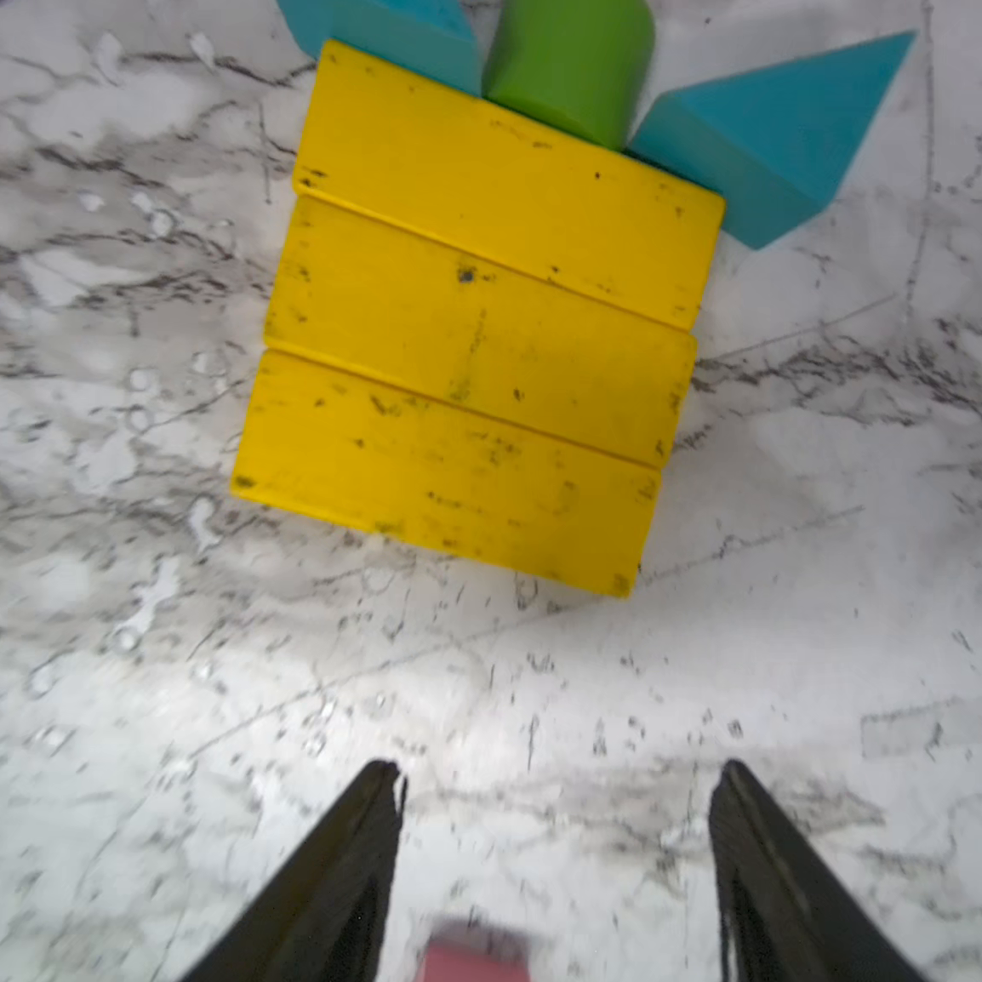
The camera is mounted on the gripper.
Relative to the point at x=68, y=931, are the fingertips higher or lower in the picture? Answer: In the picture, the fingertips appear higher than the point at x=68, y=931.
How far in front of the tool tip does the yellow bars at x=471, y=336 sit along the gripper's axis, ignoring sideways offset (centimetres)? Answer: Roughly 6.0 cm.
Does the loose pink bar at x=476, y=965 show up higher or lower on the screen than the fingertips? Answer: In the image, the loose pink bar at x=476, y=965 appears lower than the fingertips.
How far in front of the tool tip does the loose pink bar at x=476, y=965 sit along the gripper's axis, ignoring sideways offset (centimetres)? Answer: Roughly 1.7 cm.
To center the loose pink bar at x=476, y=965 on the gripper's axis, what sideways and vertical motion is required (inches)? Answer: It's 0.9 in left and 3.2 in down.
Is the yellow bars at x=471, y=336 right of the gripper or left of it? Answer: Should be left.
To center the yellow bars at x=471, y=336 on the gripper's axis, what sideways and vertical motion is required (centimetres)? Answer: Shift 2.0 cm left and 5.9 cm up.
